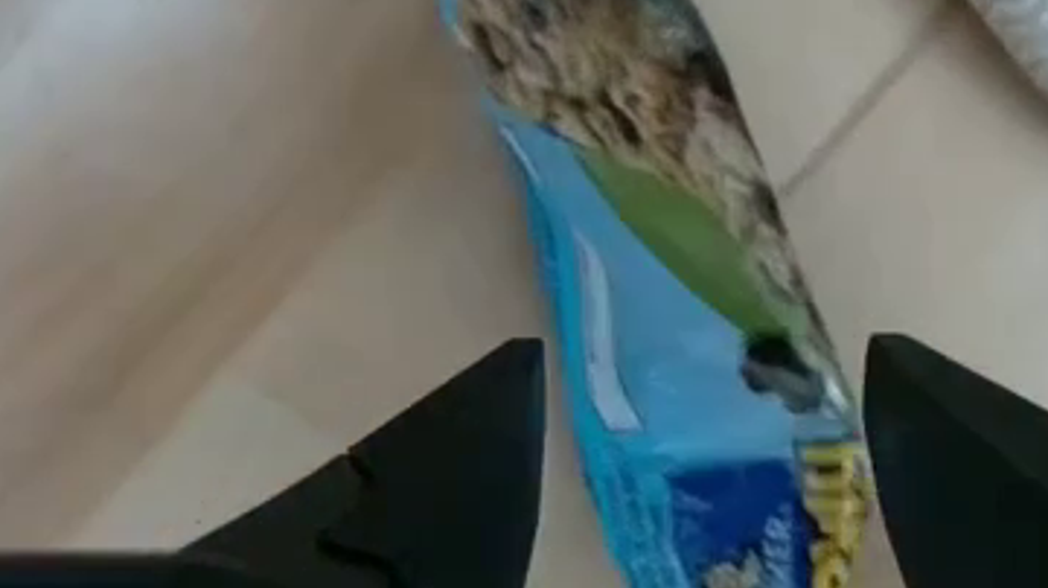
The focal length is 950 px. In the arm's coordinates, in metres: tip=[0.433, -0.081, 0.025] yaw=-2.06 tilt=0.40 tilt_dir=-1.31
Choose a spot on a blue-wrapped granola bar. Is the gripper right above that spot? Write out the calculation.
Blue-wrapped granola bar: at (665, 240)
Where the gripper would land: (686, 365)
Gap right in the picture: about -0.003 m
Gap up in the picture: about 0.016 m
Picture right, in the arm's axes = (cos(yaw), sin(yaw)) = (cos(-2.06), sin(-2.06)) = (-0.470, -0.883)
Picture up, in the arm's axes = (-sin(yaw), cos(yaw)) = (0.883, -0.470)
Move = gap right * picture right + gap up * picture up = -0.003 * (-0.470, -0.883) + 0.016 * (0.883, -0.470) = (0.016, -0.005) m
Target = tip + move = (0.433, -0.081) + (0.016, -0.005) = (0.449, -0.086) m
Distance to move = sqrt(0.016^2 + (-0.005)^2) = 0.017 m
Lined up (within 0.02 m)? 0.017 < 0.02, so yes
